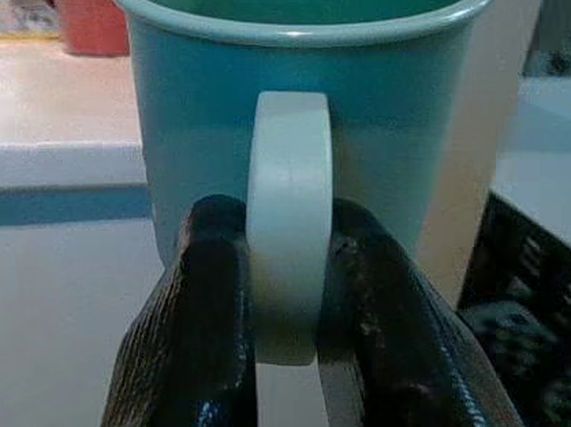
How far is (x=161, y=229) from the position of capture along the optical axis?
14.2cm

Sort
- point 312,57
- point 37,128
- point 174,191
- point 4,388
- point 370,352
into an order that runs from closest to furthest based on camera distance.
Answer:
point 370,352
point 312,57
point 174,191
point 37,128
point 4,388

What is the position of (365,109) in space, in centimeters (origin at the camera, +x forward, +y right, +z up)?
(10.2, 1.5, 1.9)

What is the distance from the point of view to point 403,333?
0.210 feet

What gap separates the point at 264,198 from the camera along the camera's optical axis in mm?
79

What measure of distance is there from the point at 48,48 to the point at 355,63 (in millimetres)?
703

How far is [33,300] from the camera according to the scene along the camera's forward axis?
17.98 inches

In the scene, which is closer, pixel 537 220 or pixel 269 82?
pixel 269 82

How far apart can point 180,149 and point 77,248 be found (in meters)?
0.361

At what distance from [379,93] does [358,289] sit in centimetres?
4.5

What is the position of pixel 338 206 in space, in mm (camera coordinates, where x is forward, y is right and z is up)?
(90, 8, 1)

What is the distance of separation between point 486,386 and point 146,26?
8.4 cm

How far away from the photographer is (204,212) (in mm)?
89

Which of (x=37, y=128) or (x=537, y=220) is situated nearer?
(x=37, y=128)

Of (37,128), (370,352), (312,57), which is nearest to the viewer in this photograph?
(370,352)

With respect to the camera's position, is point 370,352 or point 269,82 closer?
point 370,352

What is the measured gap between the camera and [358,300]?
0.224ft

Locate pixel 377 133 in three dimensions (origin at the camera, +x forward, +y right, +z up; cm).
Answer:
(10.7, 1.8, 1.6)

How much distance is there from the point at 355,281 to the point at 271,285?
14 mm

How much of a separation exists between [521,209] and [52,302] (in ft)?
1.449

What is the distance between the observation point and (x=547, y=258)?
523 mm

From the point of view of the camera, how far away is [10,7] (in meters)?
0.702

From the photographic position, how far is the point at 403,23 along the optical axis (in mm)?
94
